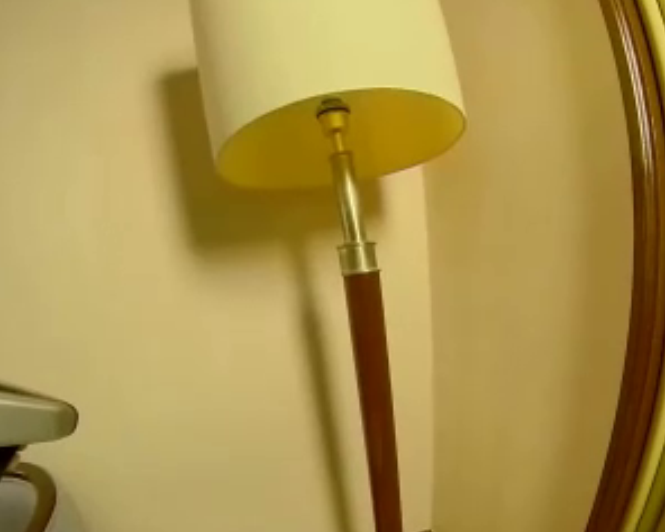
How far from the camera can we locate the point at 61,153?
0.690 meters

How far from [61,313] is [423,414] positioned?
1.021 metres

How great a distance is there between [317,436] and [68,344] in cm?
68.3

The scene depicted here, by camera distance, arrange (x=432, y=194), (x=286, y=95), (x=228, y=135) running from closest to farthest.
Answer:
(x=286, y=95), (x=228, y=135), (x=432, y=194)

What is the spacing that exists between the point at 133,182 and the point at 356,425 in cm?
84.4

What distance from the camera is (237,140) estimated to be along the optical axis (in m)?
0.493

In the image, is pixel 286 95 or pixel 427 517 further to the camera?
pixel 427 517

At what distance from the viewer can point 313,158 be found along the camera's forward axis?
2.305 feet

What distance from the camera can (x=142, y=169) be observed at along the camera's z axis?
0.747 metres

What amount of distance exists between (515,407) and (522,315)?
0.204 metres

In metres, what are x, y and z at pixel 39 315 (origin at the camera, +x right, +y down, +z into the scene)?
(-0.680, 0.066, 0.652)

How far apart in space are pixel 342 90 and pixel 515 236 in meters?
0.448

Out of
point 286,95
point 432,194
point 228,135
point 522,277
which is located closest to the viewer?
point 286,95

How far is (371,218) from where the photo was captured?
3.002 feet

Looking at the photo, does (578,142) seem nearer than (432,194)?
Yes

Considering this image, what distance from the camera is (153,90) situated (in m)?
0.759

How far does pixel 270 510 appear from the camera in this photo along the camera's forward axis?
0.791 metres

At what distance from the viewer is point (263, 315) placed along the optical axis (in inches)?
32.22

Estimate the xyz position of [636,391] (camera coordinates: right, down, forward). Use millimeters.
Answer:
(451, 149, 373)

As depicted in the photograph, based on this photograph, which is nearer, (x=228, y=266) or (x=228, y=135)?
(x=228, y=135)

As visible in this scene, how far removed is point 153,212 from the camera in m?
0.751

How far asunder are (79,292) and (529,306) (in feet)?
3.169

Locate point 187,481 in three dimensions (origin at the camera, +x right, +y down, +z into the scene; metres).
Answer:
(-0.396, 0.544, 0.726)
